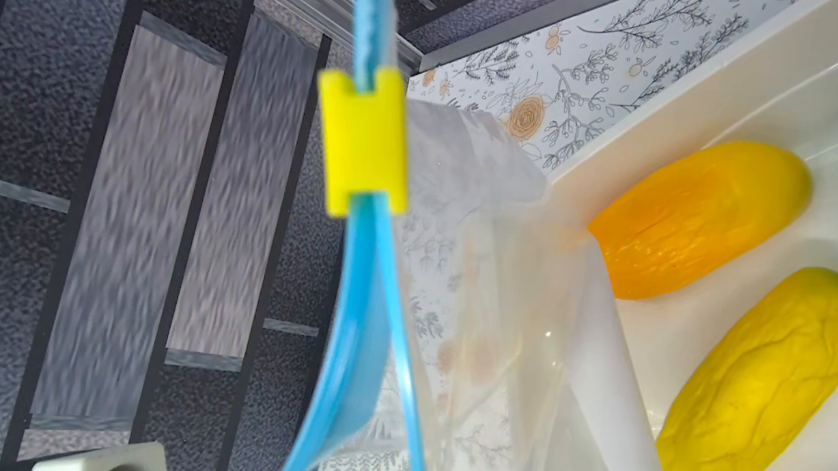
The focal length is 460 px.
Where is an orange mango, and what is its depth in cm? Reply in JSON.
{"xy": [704, 210], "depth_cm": 23.7}
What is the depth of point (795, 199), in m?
0.23
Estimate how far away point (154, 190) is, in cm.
44.3
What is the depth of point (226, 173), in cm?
48.6
